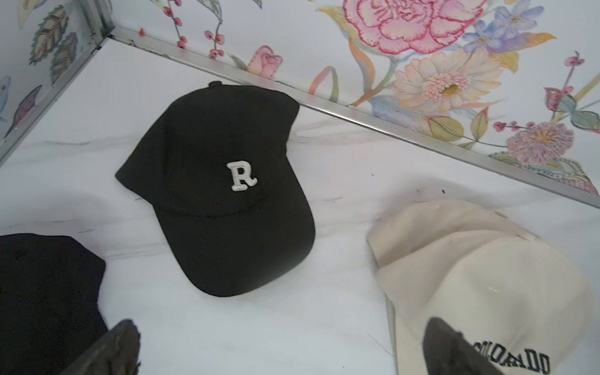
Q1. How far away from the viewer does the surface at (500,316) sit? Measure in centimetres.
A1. 30.4 cm.

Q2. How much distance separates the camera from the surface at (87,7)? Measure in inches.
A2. 16.4 in.

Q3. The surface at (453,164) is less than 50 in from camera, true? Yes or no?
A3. Yes.

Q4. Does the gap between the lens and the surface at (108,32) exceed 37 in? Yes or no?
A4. No.

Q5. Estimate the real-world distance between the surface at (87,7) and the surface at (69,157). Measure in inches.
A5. 9.2 in.

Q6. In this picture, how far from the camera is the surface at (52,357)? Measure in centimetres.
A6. 23.3 cm.

